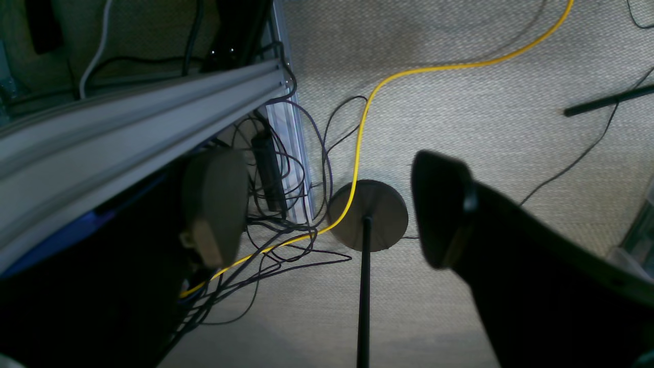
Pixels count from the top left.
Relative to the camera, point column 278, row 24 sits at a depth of 51.4 centimeters.
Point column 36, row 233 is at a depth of 14.1 centimeters.
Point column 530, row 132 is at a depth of 58.3 centimeters.
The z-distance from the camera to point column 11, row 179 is 13.3 centimeters.
